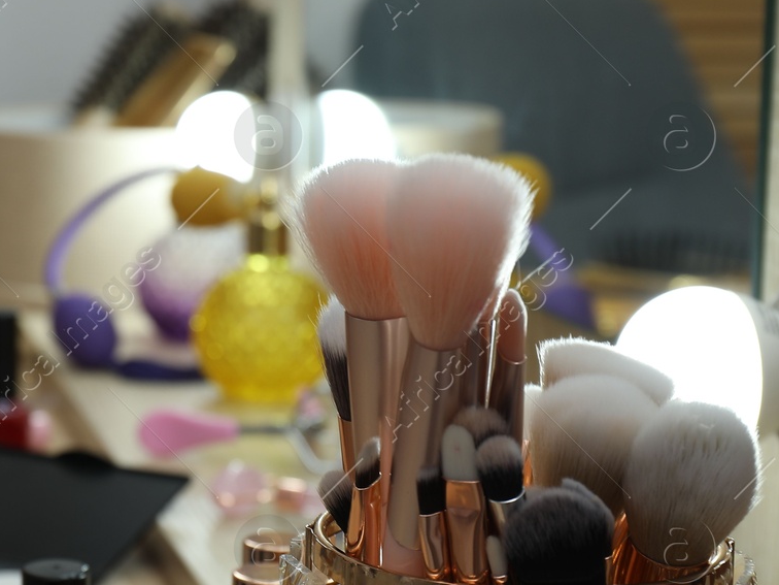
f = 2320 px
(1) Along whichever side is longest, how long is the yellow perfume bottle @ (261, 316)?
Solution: It comes to about 9.5 cm.
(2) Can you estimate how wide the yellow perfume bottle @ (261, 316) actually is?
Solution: Maybe 5.1 cm.
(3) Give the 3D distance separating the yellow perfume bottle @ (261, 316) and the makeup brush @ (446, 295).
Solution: My estimate is 44.3 cm.
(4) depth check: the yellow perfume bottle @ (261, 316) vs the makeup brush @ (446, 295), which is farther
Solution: The more distant is the yellow perfume bottle.
